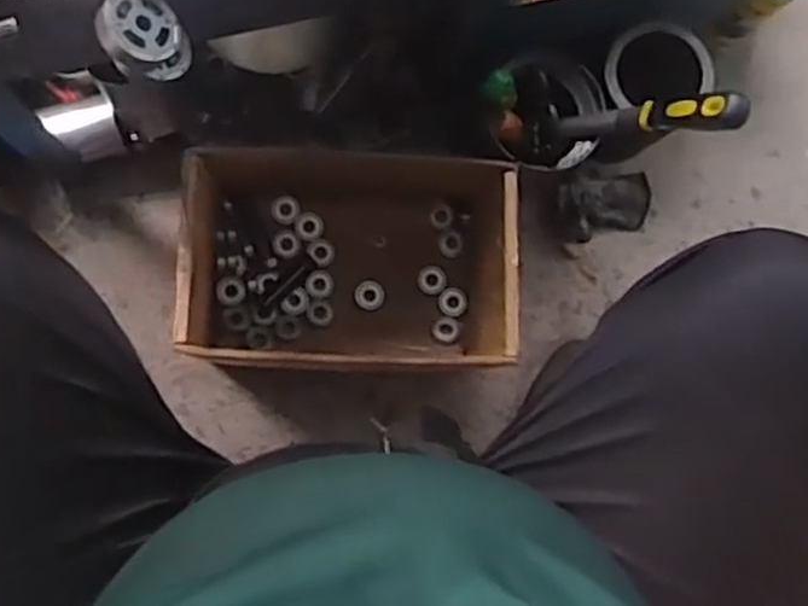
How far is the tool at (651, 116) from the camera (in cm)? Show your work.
Opposite edges: (552, 124), (750, 112)
Physical span parallel to the image plane ≈ 18.0 cm
Span in pixels = √((750 - 552)² + (124 - 112)²) = 198 px
Focal length ≈ 870 px
Distance from the camera = focal length × physical span / span in pixels = 870 × 18.0 / 198 = 79.1 cm
